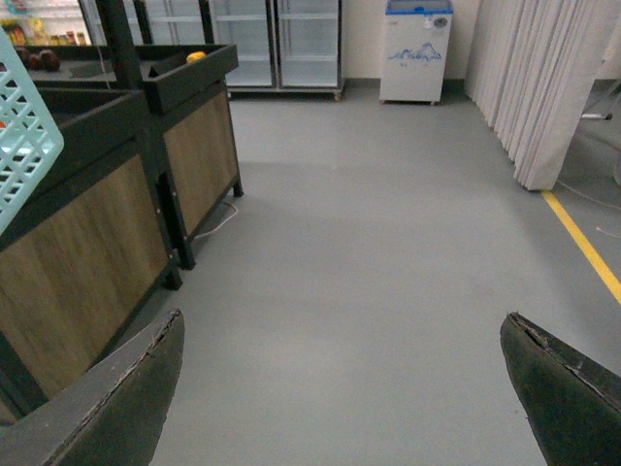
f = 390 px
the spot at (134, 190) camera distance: 1130 mm.
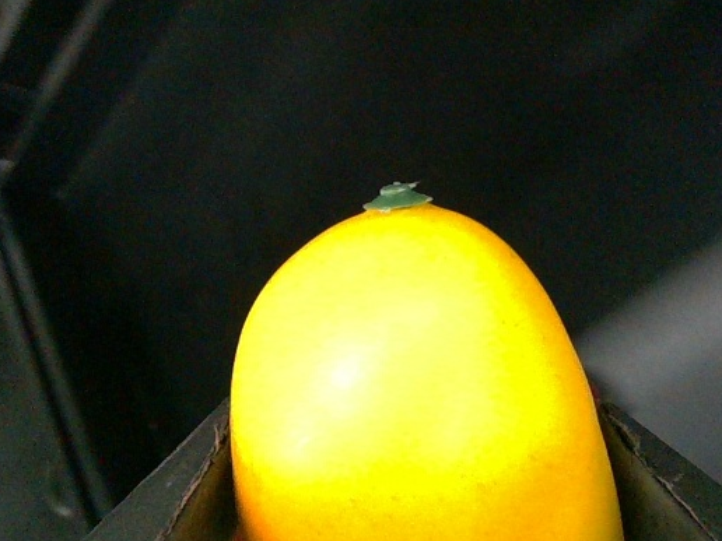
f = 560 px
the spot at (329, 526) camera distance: 68 mm.
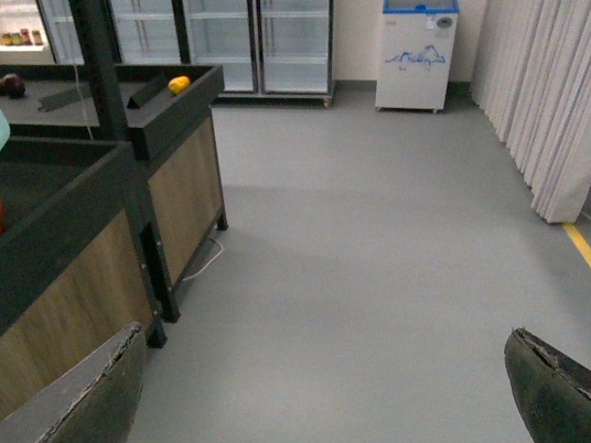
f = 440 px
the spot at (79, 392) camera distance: 73 mm.
